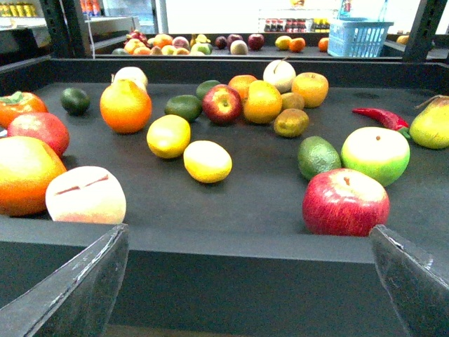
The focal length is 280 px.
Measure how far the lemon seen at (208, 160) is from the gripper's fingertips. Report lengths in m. about 0.291 meters
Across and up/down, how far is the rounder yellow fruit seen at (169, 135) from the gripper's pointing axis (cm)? left by 9.6 centimeters, then down by 10.3 centimeters
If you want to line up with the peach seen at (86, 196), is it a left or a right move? left
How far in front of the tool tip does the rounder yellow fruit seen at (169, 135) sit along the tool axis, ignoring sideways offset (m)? about 0.337 meters
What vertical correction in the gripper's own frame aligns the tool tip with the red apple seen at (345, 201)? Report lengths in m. down by 0.080 meters
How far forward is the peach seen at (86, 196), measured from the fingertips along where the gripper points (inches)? about 5.8 inches
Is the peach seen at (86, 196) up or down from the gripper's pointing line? down
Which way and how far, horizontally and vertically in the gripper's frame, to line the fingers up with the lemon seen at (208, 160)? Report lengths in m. left by 0.030 meters, then down by 0.110 meters
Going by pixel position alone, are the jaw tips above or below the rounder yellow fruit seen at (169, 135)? below
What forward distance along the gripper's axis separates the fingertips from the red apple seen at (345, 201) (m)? about 0.131 meters
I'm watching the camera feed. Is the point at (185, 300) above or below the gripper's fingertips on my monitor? below
